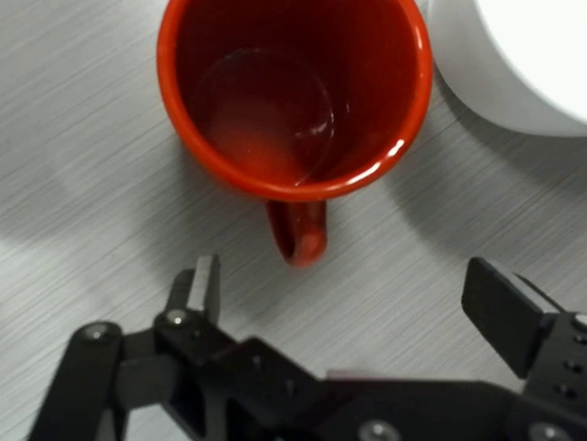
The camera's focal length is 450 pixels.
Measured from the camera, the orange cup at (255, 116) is 219 millimetres away.
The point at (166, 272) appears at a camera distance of 214 millimetres.
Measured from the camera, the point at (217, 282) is 144 millimetres away.
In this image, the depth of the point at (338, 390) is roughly 86 millimetres.
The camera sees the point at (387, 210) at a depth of 237 millimetres.
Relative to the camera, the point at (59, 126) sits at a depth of 204 millimetres.
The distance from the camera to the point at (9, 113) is 199 millimetres.
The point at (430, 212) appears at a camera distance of 242 millimetres.
